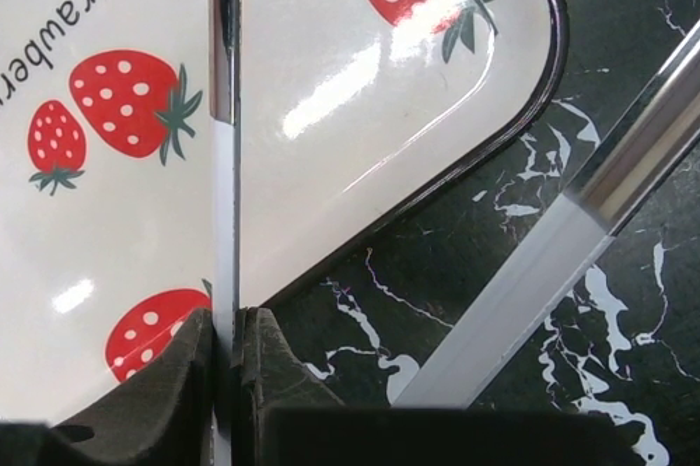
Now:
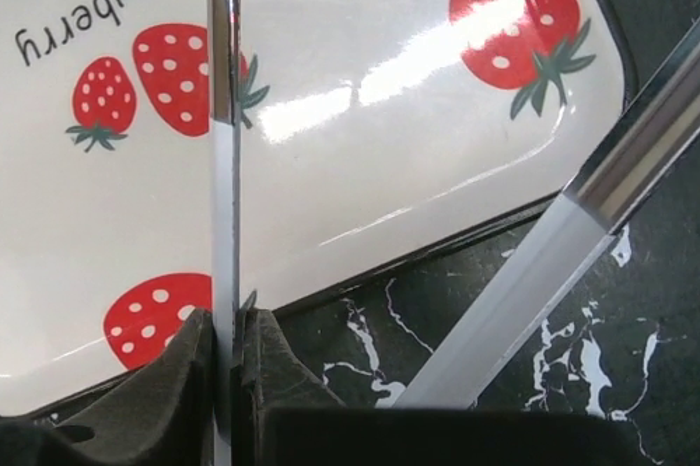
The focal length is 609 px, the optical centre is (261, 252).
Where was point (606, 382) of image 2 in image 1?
[621, 306]
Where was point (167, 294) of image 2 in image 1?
[156, 315]
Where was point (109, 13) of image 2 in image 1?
[41, 59]
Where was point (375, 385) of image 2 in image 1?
[382, 363]
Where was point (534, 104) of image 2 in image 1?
[464, 41]
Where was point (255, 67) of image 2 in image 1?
[184, 76]
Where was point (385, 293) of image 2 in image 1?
[367, 266]
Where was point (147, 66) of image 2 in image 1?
[86, 100]
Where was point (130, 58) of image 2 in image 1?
[70, 96]
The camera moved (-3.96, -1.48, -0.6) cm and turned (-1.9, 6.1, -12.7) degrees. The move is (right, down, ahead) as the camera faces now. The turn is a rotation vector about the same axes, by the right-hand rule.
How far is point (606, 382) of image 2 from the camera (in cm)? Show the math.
In image 1: (621, 306)
Lens distortion: small
Without the rotation = (621, 306) rotated by (1.9, -6.1, 12.7) degrees = (521, 350)
Disparity in x = 521 - 606 = -85 px
Pixels from centre = 521 - 261 = 260 px
Depth = (focal length * move right - pixels from centre * move ahead) / disparity = (609 * (-3.96) - 260 * (-0.6)) / (-85) = (-2411.64 - (-156)) / (-85) = -2255.64 / (-85) = 26.5 cm
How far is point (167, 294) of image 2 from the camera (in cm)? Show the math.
In image 1: (156, 315)
Lens distortion: small
Without the rotation = (156, 315) rotated by (1.9, -6.1, 12.7) degrees = (79, 264)
Disparity in x = 79 - 167 = -88 px
Pixels from centre = 79 - 261 = -182 px
Depth = (focal length * move right - pixels from centre * move ahead) / disparity = (609 * (-3.96) - (-182) * (-0.6)) / (-88) = (-2411.64 - 109.2) / (-88) = -2520.84 / (-88) = 28.6 cm
